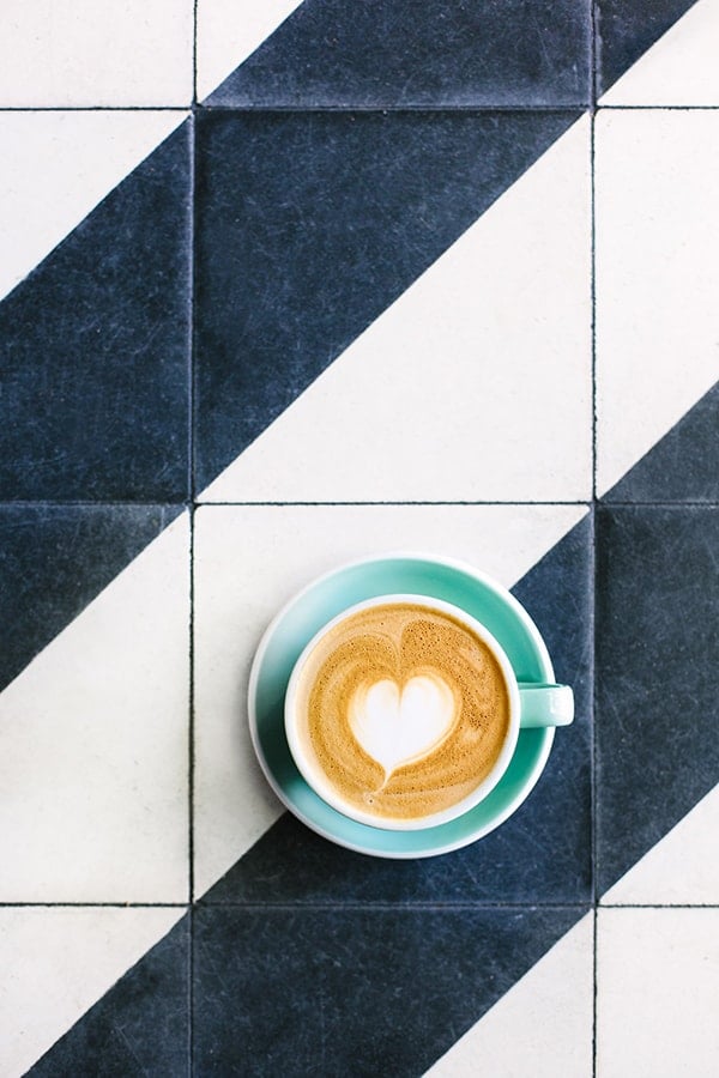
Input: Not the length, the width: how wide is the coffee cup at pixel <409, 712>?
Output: approx. 4.3 inches
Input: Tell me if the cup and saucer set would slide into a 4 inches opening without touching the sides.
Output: no
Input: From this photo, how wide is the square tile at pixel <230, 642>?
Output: approx. 8.2 inches
